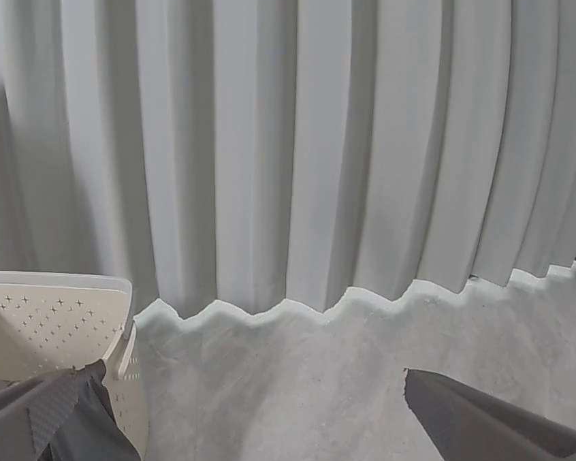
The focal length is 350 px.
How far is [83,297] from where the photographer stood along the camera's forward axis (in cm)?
59.7

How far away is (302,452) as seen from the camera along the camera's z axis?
2.227 feet

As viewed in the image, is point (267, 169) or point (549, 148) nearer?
point (267, 169)

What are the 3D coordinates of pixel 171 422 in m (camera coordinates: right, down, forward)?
(-0.244, 0.432, 0.712)

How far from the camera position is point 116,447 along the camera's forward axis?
0.396 meters

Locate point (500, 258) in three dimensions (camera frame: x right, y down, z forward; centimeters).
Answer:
(74.7, 10.7, 117.3)

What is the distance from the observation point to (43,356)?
64.3cm

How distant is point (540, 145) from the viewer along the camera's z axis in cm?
100.1

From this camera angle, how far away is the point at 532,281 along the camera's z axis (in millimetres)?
1270

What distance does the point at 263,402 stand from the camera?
0.794 metres

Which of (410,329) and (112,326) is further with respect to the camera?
(410,329)

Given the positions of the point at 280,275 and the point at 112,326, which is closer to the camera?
the point at 112,326

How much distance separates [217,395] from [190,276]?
334mm

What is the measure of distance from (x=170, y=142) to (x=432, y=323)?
93.1 centimetres

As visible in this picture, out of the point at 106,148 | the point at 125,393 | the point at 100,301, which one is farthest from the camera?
the point at 106,148

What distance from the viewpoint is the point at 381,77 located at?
903 mm

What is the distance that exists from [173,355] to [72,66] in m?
0.813

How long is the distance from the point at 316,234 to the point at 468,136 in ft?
1.762

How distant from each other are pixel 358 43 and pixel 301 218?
1.590 ft

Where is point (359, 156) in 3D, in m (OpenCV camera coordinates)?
(0.194, -0.195, 0.943)

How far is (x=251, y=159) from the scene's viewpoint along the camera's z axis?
2.847 ft

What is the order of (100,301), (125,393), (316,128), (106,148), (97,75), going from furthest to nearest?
1. (316,128)
2. (106,148)
3. (97,75)
4. (100,301)
5. (125,393)

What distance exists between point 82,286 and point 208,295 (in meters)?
0.490
